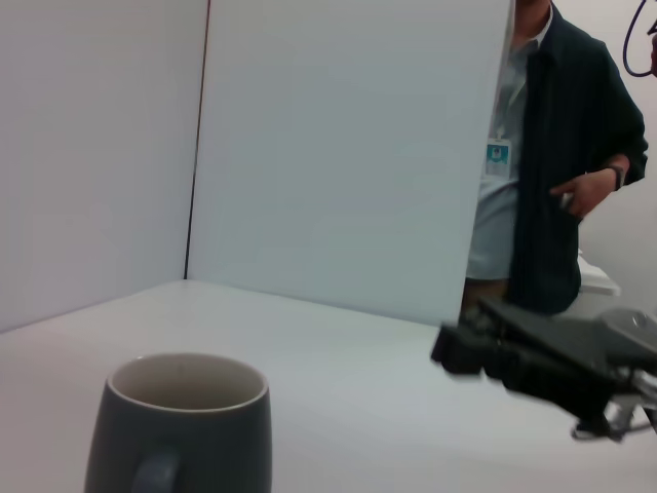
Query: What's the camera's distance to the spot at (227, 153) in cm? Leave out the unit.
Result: 86.1
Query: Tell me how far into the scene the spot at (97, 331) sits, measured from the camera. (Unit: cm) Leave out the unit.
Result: 65.3
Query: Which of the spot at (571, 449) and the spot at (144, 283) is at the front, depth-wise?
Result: spot at (571, 449)
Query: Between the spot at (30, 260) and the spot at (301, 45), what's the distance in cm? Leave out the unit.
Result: 42.7
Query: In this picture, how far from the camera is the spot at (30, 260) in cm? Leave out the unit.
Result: 61.4
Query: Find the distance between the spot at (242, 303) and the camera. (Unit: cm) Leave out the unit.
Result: 82.9
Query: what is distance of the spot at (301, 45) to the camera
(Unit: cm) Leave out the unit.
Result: 81.6
